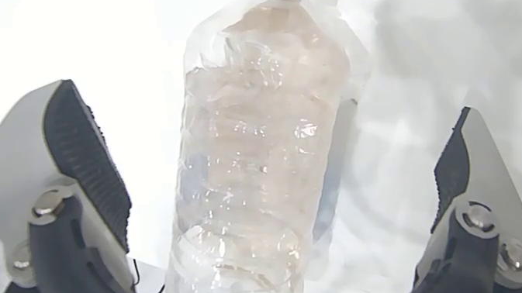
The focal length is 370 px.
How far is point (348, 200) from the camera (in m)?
0.19
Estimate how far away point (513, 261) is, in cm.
8.4
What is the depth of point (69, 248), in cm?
7.4
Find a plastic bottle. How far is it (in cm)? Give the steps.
Location: (266, 77)
Edge pixels: (184, 106), (329, 137)
Size in the image = sqrt((329 - 184)^2 + (137 - 106)^2) = 148 px
Real size: about 6.0 cm
Distance = focal length * real size / size in the image = 370 * 6.0 / 148 = 15.0 cm
